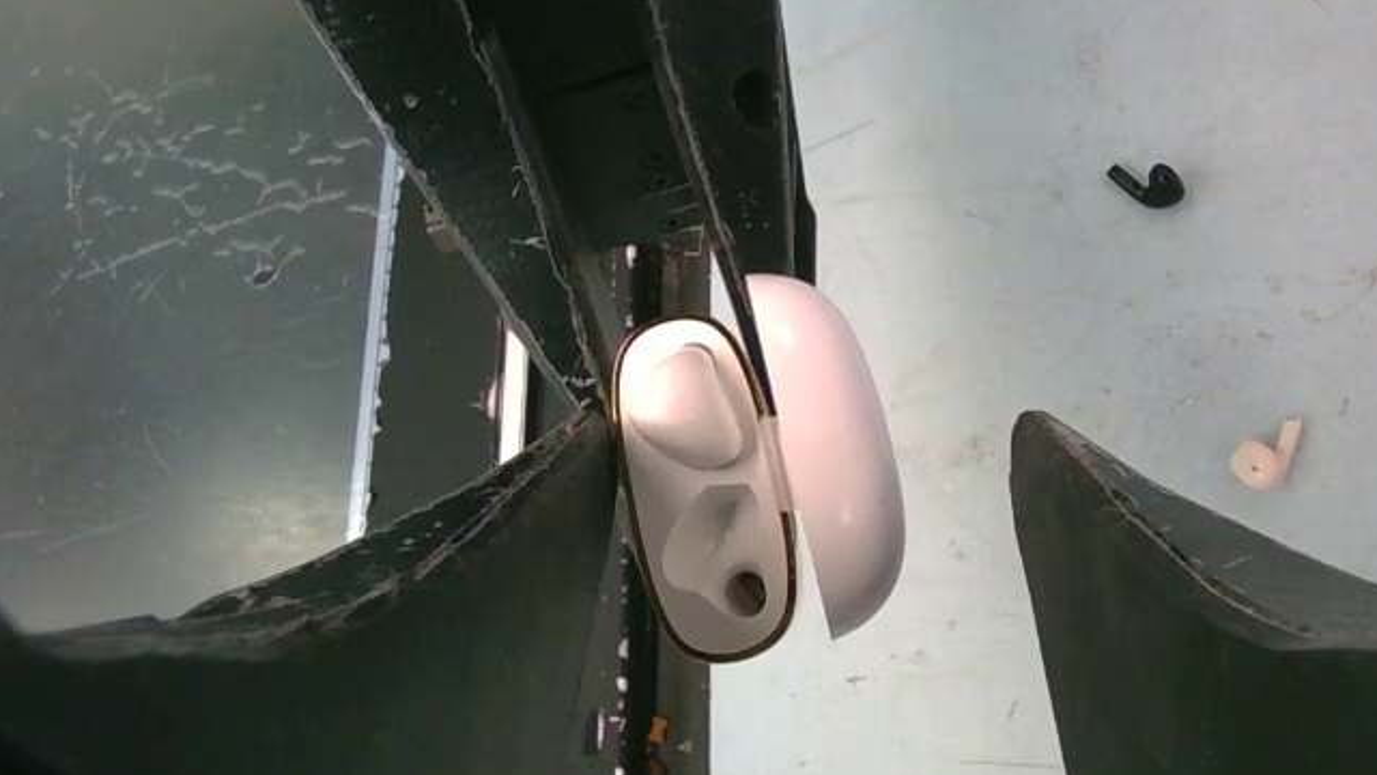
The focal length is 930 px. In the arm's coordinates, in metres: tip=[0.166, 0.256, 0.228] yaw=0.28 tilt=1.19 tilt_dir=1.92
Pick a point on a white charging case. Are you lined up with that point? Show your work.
White charging case: pixel (732, 461)
Spot straight below the gripper: (807, 433)
Error right in the image ≈ -0.009 m
Error up in the image ≈ -0.006 m
Image right, in the arm's axes = (cos(yaw), sin(yaw)) = (cos(0.28), sin(0.28)) = (0.961, 0.276)
Image up, in the arm's axes = (-sin(yaw), cos(yaw)) = (-0.276, 0.961)
Move = error right · image right + error up · image up = -0.009 · (0.961, 0.276) + (-0.006) · (-0.276, 0.961) = (-0.007, -0.008) m
New position = tip + move = (0.166, 0.256) + (-0.007, -0.008) = (0.159, 0.248) m
Distance to move = √((-0.007)² + (-0.008)²) = 0.011 m
Lined up (within 0.02 m)? 0.011 < 0.02, so yes
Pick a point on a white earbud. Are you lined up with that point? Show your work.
White earbud: pixel (1264, 461)
Spot straight below the gripper: (807, 433)
Error right in the image ≈ 0.126 m
Error up in the image ≈ 0.022 m, after correcting for the viewing angle (in raw pixels, the point is below the landing spot)
Image right, in the arm's axes = (cos(yaw), sin(yaw)) = (cos(0.28), sin(0.28)) = (0.961, 0.276)
Image up, in the arm's axes = (-sin(yaw), cos(yaw)) = (-0.276, 0.961)
Move = error right · image right + error up · image up = 0.126 · (0.961, 0.276) + 0.022 · (-0.276, 0.961) = (0.115, 0.056) m
New position = tip + move = (0.166, 0.256) + (0.115, 0.056) = (0.281, 0.312) m
Distance to move = √(0.115² + 0.056²) = 0.128 m
Lined up (within 0.02 m)? 0.128 ≥ 0.02, so no
